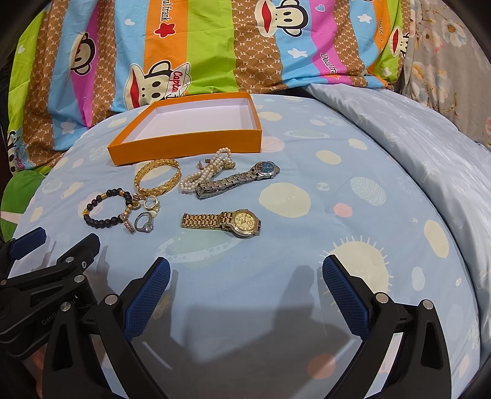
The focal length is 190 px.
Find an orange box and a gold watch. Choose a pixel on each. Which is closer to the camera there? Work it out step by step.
Orange box: pixel (193, 125), depth ≈ 29.9 cm
Gold watch: pixel (241, 222), depth ≈ 15.0 cm
Depths: 15.0 < 29.9
Closer: gold watch
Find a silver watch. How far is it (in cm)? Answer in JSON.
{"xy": [266, 169], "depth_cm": 20.0}
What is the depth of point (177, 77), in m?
0.44
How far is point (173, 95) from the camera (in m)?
0.44
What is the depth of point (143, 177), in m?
0.20
